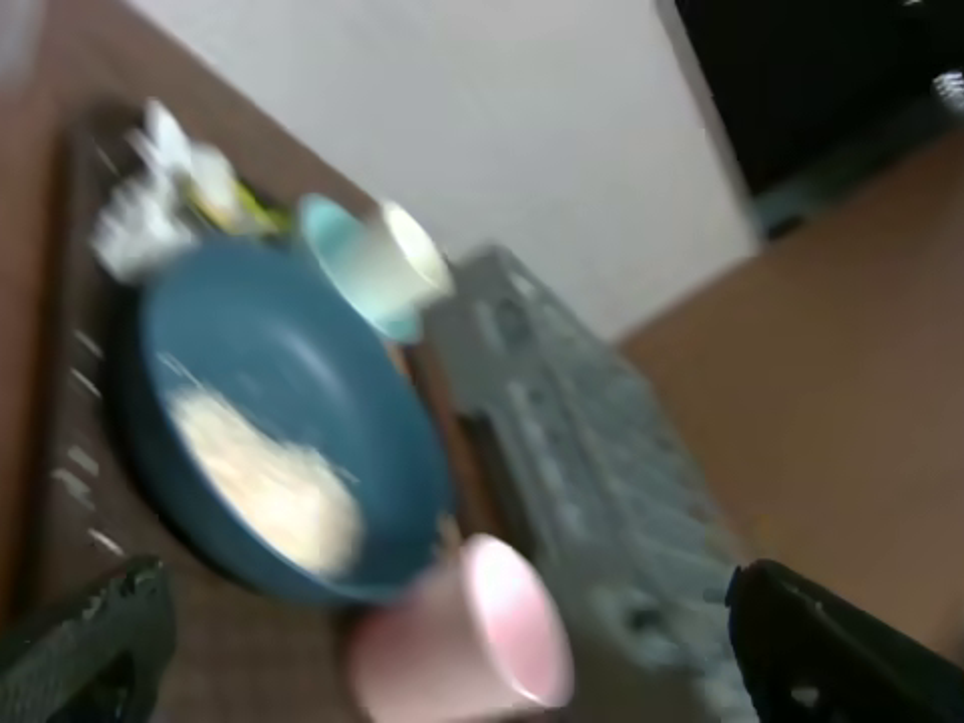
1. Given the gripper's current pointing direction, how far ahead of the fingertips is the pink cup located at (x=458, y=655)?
12.1 cm
